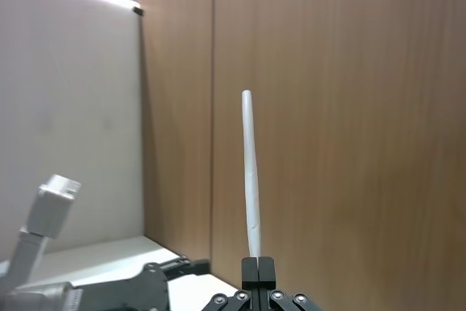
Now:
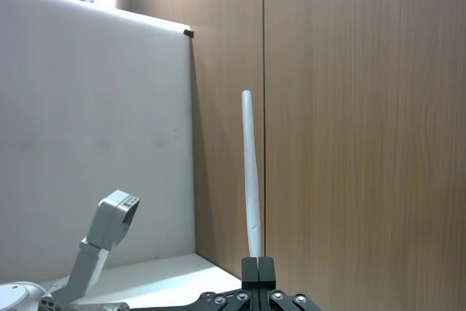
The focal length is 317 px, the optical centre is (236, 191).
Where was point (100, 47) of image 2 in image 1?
[40, 18]
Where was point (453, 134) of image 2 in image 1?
[374, 126]
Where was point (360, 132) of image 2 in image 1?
[299, 120]
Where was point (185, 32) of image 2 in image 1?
[135, 10]
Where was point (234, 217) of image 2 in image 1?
[182, 199]
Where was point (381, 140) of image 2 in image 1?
[316, 129]
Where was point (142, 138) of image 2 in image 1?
[88, 118]
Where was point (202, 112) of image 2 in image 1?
[152, 93]
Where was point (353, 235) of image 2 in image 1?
[291, 216]
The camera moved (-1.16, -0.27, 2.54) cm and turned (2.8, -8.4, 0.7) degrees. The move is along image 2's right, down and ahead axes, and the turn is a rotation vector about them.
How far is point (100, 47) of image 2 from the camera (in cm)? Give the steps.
Match in image 1: (40, 18)
Lens distortion: small
With the camera's turn undone = (40, 18) rotated by (-2.8, 8.4, -0.7) degrees = (101, 51)
Disparity in y = 51 − 47 = 4 px, too small to triangulate
Depth ≈ 77.5 cm
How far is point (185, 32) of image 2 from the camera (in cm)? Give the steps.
Match in image 1: (135, 10)
Lens distortion: small
With the camera's turn undone = (135, 10) rotated by (-2.8, 8.4, -0.7) degrees = (184, 37)
Disparity in y = 37 − 32 = 5 px, too small to triangulate
Depth ≈ 88.8 cm
